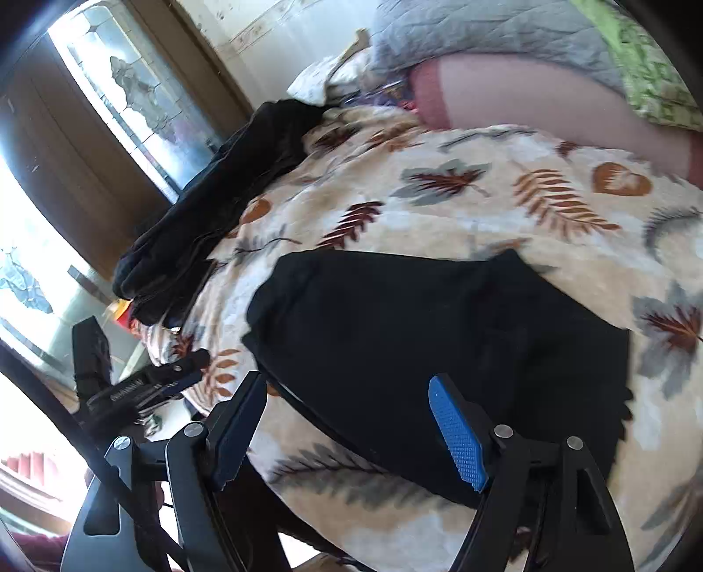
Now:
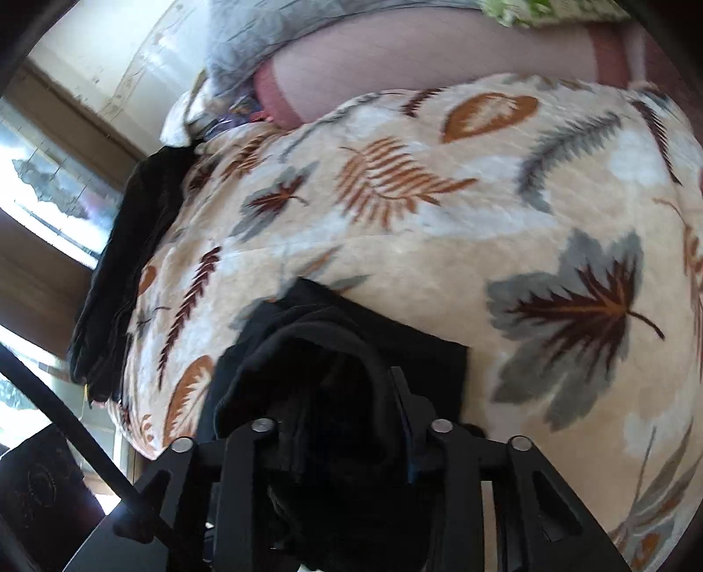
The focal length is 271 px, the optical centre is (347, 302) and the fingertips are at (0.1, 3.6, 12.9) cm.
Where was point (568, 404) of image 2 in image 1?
[671, 384]
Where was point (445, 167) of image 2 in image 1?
[599, 210]
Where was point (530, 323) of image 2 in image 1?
[654, 329]
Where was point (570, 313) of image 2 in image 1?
[672, 329]
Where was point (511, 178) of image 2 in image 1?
[639, 234]
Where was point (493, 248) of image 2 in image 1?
[633, 275]
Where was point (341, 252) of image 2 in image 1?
[531, 243]
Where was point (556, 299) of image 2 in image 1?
[665, 319]
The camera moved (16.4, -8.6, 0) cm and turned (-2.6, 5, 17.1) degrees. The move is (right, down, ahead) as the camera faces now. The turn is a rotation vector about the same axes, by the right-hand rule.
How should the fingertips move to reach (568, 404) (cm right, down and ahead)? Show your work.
In image 1: (671, 384)
Lens distortion: too large to triangulate
Depth ≈ 12.2 cm
Right of the camera ≈ 14.4 cm
Down from the camera ≈ 6.6 cm
Offset = (right, down, depth) - fingertips = (14.4, 6.6, 12.2) - (0.1, 3.6, 12.9) = (14.3, 3.0, -0.7) cm
Between the fingers? no
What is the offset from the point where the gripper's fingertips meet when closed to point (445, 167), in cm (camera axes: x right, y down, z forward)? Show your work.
In image 1: (599, 210)
Lens distortion: too large to triangulate
Depth ≈ 24.3 cm
Right of the camera ≈ 10.3 cm
Down from the camera ≈ -14.1 cm
Offset = (right, down, depth) - fingertips = (10.3, -14.1, 24.3) - (0.1, 3.6, 12.9) = (10.2, -17.7, 11.4) cm
Between the fingers? no
